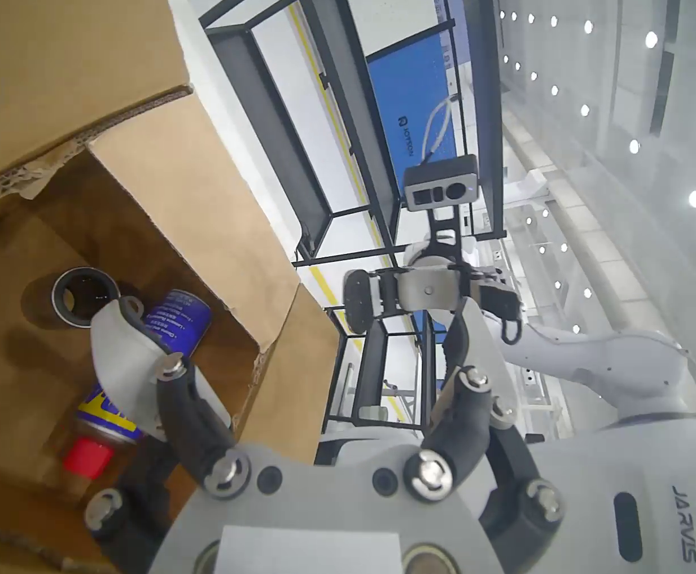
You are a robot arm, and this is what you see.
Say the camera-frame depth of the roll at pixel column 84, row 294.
21.8 centimeters.
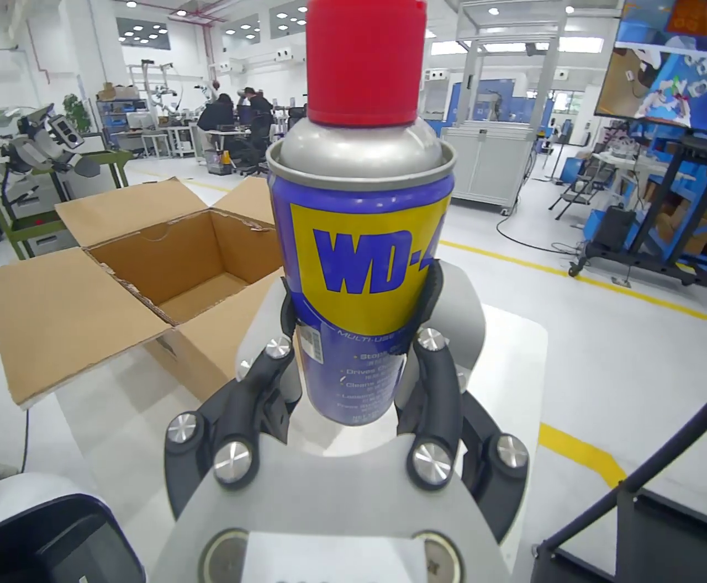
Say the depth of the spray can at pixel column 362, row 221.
7.1 centimeters.
